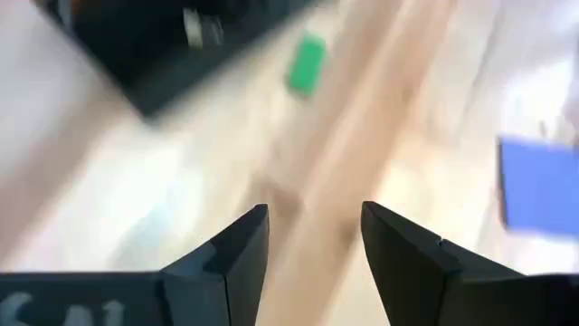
How wide must the gripper open to fit around the green eraser @ (308, 62)?
22 millimetres
depth of the green eraser @ (308, 62)
216 millimetres
